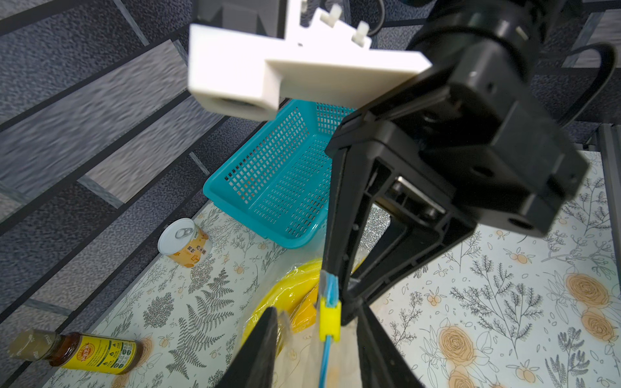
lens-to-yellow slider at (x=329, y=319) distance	3.8 inches.
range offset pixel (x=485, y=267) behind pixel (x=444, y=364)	2.1 inches.
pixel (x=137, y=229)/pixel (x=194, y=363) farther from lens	Pixel (x=137, y=229).
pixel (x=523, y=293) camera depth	11.5 inches.
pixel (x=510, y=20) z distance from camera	3.5 inches.
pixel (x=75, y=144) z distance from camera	14.4 inches.
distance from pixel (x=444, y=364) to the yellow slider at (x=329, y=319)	10.8 inches.
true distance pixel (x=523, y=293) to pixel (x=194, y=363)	19.0 inches.
